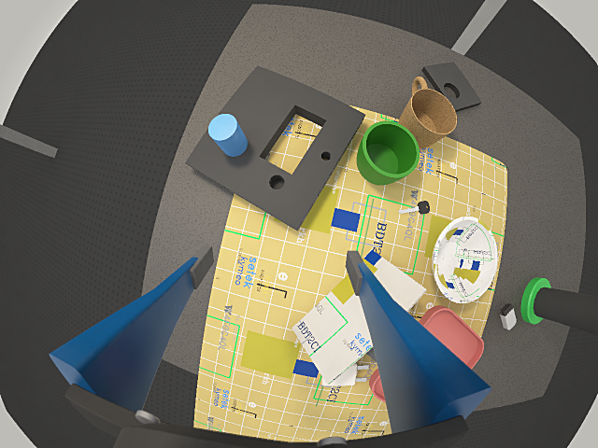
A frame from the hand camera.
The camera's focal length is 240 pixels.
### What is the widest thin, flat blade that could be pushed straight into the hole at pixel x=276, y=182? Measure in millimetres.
19 mm

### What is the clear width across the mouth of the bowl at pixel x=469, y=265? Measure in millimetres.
106 mm

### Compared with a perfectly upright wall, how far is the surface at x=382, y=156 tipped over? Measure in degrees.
90°

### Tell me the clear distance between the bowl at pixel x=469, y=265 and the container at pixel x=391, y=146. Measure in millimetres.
81 mm

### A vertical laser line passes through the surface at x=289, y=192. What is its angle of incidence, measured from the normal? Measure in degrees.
0°

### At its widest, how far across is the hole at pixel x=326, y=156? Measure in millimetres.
13 mm

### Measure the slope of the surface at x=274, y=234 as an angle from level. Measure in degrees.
0°

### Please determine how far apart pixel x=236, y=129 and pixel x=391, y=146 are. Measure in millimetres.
211 mm

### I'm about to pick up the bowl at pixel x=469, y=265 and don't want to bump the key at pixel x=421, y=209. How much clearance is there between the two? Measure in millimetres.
39 mm

